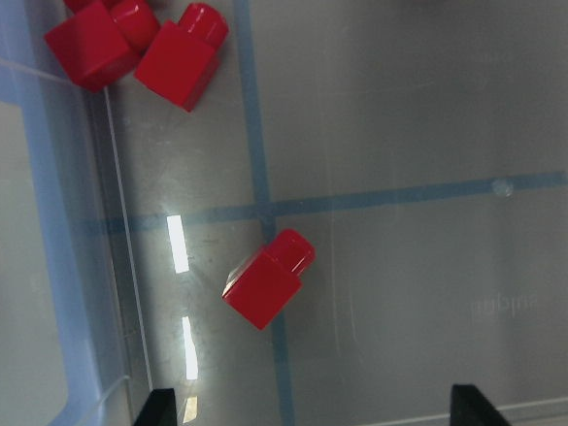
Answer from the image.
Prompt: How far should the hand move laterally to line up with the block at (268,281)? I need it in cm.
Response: Close to 1.7 centimeters to the left.

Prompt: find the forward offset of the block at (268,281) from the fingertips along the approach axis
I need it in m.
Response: 0.102 meters ahead.

